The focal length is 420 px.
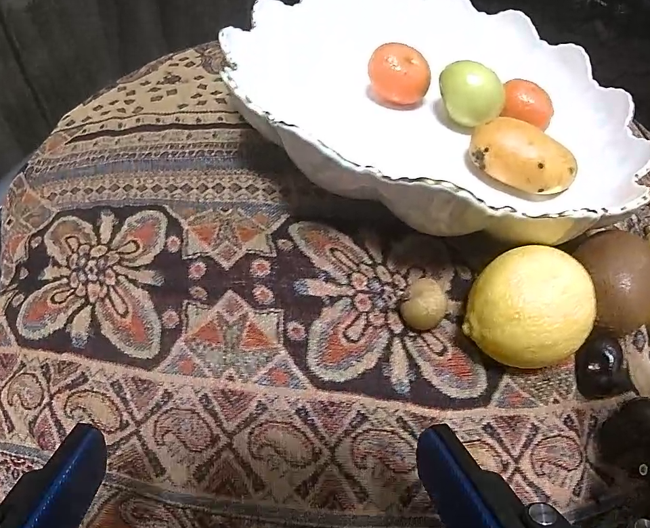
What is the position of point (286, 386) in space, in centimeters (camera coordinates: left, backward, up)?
(1.5, -16.7, -5.1)

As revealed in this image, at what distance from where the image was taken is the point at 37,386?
0.497 feet

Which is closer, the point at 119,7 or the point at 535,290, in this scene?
the point at 535,290

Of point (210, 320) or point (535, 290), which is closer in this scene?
point (535, 290)

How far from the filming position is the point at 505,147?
224 mm

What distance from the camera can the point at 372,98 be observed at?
291mm

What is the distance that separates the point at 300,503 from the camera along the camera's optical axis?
0.138m

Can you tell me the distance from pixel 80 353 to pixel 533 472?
8.40 inches

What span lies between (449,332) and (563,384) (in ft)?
0.213

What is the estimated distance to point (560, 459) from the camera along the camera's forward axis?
0.497 feet

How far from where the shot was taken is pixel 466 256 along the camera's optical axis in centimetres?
21.8

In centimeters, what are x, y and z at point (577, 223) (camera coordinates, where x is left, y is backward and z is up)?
(-11.0, -15.6, 2.0)

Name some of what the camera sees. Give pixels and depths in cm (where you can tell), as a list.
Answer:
- dark fruit (625,429)
- small tan fruit (424,302): 17.8 cm
- white scalloped bowl (305,57): 28.2 cm
- lemon (529,304): 15.1 cm

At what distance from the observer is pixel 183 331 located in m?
0.177

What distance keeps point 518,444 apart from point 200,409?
5.48 inches

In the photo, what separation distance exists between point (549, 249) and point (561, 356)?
0.046 m

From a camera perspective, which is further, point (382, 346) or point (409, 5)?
point (409, 5)

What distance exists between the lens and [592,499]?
5.50 inches
